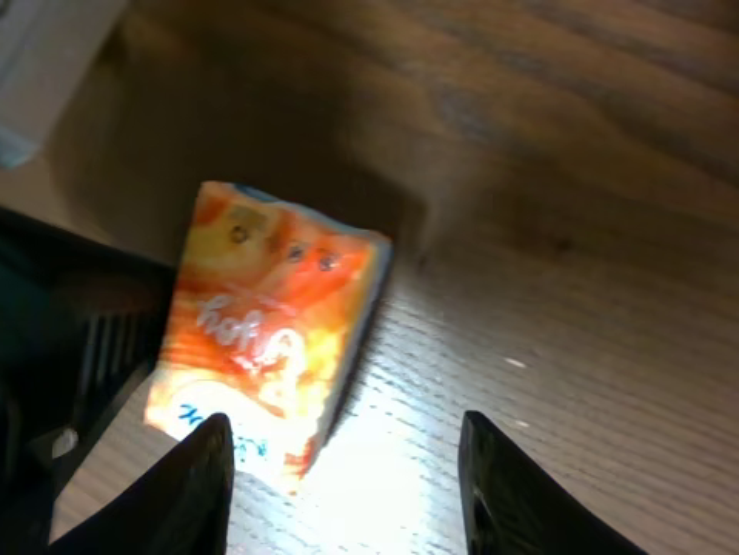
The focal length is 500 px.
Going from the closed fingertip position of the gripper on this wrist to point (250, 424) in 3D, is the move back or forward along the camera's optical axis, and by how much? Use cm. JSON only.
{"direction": "forward", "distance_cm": 3.8}

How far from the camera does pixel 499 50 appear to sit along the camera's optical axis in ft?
0.449

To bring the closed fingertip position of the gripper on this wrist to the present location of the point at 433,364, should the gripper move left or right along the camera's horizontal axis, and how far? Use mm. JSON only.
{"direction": "right", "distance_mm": 25}

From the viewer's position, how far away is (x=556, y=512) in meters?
0.067

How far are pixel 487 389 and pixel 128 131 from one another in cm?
14.5

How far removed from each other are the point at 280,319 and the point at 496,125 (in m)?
0.079

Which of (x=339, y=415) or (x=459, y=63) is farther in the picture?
(x=339, y=415)

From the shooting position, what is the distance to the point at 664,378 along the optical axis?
13.6cm

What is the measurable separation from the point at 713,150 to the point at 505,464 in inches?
3.91

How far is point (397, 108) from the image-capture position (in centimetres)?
14.5

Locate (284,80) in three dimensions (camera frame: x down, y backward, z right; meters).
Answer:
(-0.060, -0.152, -0.026)

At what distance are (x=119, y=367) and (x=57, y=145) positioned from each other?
0.323 ft

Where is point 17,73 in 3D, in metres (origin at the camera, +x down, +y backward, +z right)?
(-0.032, -0.074, -0.055)

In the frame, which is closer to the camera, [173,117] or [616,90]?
[616,90]

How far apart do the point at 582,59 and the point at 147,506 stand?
139mm

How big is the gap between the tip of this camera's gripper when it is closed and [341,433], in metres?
0.068

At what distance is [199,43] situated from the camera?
0.517 feet

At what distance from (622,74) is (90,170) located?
6.73 inches

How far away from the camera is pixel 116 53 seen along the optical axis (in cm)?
16.5

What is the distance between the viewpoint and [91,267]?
0.110m

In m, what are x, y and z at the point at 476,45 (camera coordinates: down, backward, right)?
(-0.064, -0.138, 0.029)

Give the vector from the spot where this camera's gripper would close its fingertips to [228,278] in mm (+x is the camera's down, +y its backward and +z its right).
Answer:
(-34, -35, -31)

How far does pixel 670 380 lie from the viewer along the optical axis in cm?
13.6

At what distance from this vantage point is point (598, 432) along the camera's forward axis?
0.142 m

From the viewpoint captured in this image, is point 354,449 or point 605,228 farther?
point 354,449
